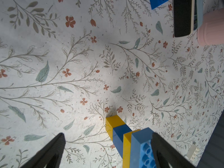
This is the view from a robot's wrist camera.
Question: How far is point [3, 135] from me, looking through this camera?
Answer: 0.142 meters

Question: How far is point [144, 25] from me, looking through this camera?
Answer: 0.218 meters

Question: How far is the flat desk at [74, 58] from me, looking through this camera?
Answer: 0.167 meters

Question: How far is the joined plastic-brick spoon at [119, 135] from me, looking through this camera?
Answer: 0.173 meters

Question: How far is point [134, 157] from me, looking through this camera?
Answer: 0.129 meters

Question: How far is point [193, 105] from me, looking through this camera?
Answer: 0.393 meters

